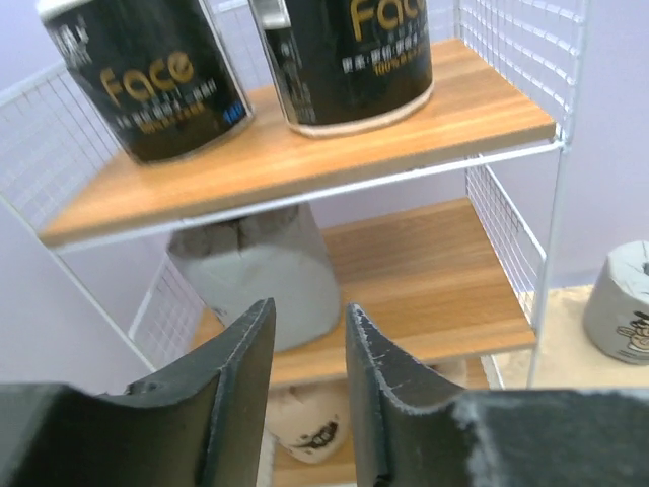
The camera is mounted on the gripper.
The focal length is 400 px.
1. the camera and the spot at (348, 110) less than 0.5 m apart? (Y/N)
Y
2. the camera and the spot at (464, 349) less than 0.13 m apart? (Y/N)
N
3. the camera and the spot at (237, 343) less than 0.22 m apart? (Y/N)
Y
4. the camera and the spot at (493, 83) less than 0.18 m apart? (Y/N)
N
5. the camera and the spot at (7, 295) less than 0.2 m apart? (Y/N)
N
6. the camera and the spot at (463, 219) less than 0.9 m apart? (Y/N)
Y
